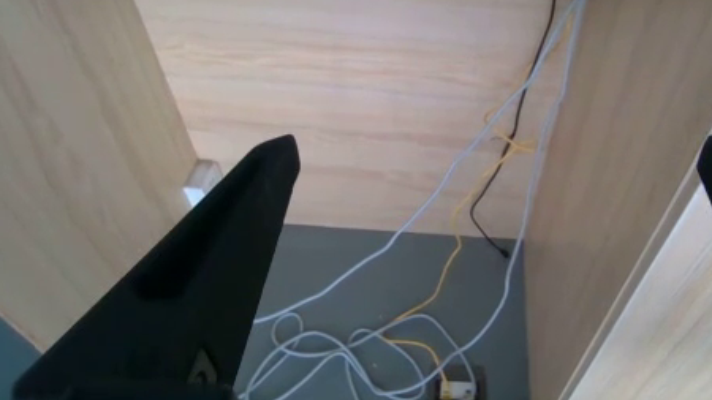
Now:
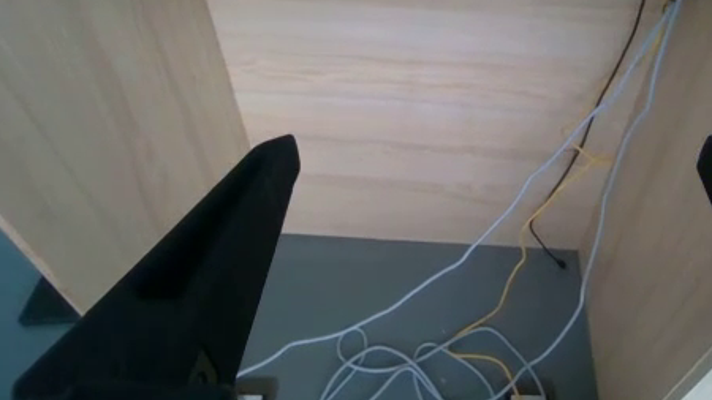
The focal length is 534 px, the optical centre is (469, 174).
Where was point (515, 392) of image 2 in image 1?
[443, 378]
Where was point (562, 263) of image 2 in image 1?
[505, 252]
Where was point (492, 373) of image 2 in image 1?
[423, 359]
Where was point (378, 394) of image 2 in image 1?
[308, 378]
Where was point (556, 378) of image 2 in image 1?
[487, 365]
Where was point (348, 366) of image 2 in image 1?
[281, 350]
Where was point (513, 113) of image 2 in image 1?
[442, 99]
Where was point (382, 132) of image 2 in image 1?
[314, 117]
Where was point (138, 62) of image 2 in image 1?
[37, 39]
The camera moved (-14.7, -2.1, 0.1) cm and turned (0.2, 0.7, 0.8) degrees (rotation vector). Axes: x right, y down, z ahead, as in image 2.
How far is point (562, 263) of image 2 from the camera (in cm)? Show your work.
Match in image 1: (505, 252)
Lens distortion: small
Without the rotation = (505, 252) rotated by (-0.2, -0.7, -0.8) degrees = (500, 253)
Disparity in x = 500 − 562 = -62 px
Pixels from centre = 500 − 469 = 31 px
Depth = (focal length × move right − pixels from centre × move ahead) ÷ disparity = (534 × (-14.7) − 31 × 0.1) ÷ (-62) = (-7849.8 − 3.1) ÷ (-62) = -7852.9 ÷ (-62) = 126.7 cm
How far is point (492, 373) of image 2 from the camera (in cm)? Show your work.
Match in image 1: (423, 359)
Lens distortion: small
Without the rotation = (423, 359) rotated by (-0.2, -0.7, -0.8) degrees = (419, 362)
Disparity in x = 419 − 492 = -73 px
Pixels from centre = 419 − 469 = -50 px
Depth = (focal length × move right − pixels from centre × move ahead) ÷ disparity = (534 × (-14.7) − (-50) × 0.1) ÷ (-73) = (-7849.8 − (-5)) ÷ (-73) = -7844.8 ÷ (-73) = 107.5 cm
